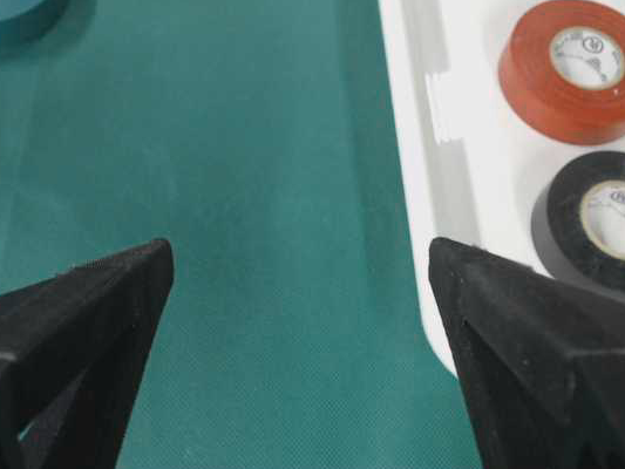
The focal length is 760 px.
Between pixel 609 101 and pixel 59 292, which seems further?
pixel 609 101

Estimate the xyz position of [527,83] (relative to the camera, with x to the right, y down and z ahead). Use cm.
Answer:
(9.7, -6.8, 34.3)

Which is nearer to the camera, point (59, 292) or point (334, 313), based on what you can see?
point (59, 292)

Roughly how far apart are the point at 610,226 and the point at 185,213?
7.15 inches

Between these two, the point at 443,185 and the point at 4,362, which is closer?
the point at 4,362

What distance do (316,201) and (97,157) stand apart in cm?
9.5

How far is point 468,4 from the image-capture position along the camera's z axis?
1.250 feet

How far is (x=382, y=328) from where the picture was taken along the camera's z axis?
0.31 m

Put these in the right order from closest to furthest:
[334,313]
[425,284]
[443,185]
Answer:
1. [425,284]
2. [334,313]
3. [443,185]

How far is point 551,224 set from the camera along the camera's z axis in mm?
314

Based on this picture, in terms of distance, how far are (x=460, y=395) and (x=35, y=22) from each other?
0.24m

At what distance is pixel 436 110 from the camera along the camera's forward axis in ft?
1.16

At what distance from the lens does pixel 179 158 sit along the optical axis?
33.0 cm

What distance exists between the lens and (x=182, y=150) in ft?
1.09

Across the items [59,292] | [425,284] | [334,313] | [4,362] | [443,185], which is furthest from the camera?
[443,185]

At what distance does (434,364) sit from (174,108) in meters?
0.16

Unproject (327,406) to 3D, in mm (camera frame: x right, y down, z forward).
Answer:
(6, 66, 292)

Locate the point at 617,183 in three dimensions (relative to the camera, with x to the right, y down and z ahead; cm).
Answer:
(13.0, -2.2, 32.4)

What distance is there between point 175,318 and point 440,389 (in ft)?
0.35

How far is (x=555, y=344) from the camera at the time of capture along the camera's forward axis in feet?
0.31

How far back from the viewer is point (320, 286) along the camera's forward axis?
312 millimetres

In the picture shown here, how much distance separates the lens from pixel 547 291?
0.374 feet

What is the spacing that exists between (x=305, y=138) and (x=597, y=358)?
262mm
